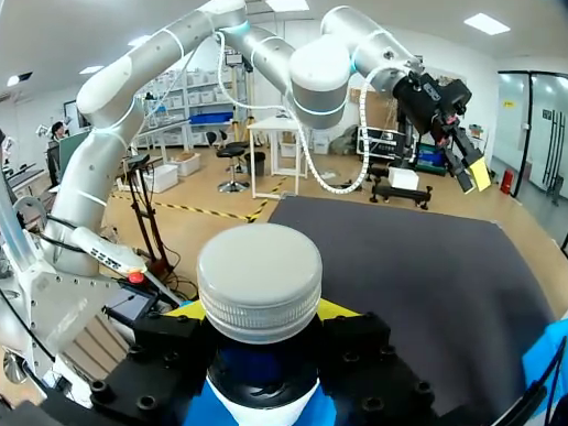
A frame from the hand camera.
Of the two, point (440, 204) and the grey cap seen at (260, 279), which is closest to the camera?
Answer: the grey cap seen at (260, 279)
Of the two, point (299, 152) and point (104, 277), which is closest to the camera?
Answer: point (104, 277)
Of the two, point (429, 291) and point (247, 248), which is closest to the camera?
Answer: point (247, 248)
Of the two, point (226, 203) and point (173, 238), which is closest to the camera?
Answer: point (173, 238)
